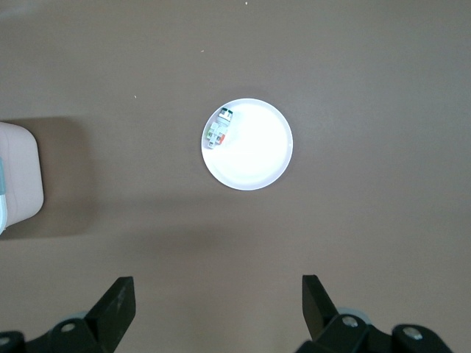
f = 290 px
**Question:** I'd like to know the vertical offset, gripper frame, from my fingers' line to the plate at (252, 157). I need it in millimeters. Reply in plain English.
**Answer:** Jog 51 millimeters up.

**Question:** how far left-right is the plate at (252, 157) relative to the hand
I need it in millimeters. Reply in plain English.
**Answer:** Something like 47 millimeters to the right.

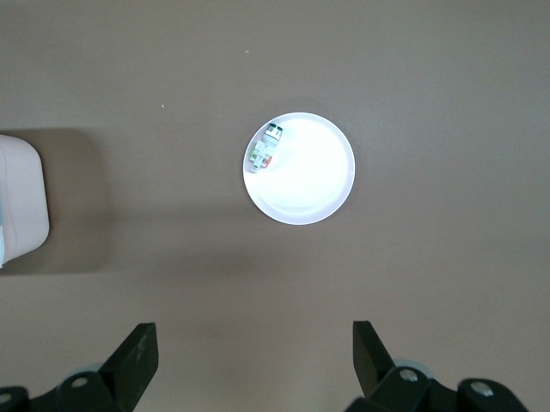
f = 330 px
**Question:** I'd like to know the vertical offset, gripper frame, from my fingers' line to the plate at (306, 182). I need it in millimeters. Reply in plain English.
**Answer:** Jog 55 millimeters up.

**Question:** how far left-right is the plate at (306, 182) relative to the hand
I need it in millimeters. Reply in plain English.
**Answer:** Something like 64 millimeters to the right.

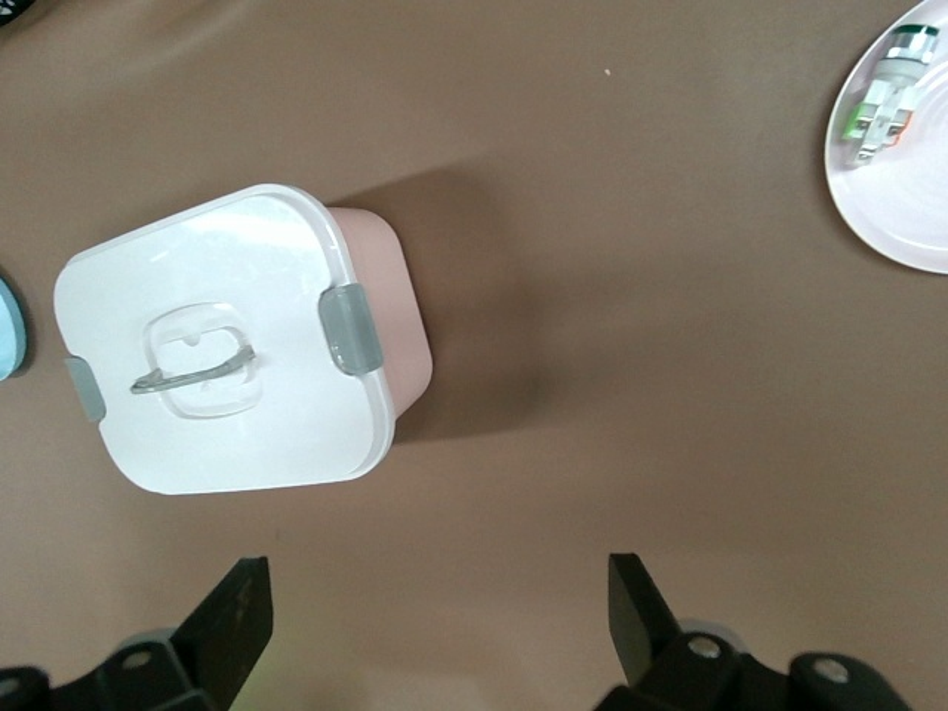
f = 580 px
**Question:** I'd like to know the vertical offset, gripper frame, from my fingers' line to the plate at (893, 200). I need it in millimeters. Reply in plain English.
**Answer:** Jog 142 millimeters up.

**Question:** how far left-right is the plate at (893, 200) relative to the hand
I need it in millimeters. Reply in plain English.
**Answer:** Something like 307 millimeters to the right.

